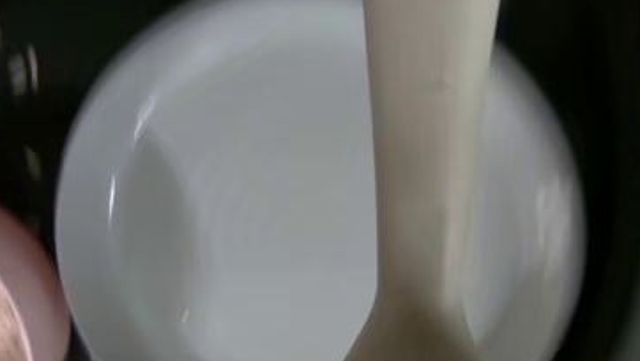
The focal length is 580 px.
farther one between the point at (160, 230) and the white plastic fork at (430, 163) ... The point at (160, 230).
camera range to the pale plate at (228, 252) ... 23.1 centimeters.
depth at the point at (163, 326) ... 23.8 centimeters.
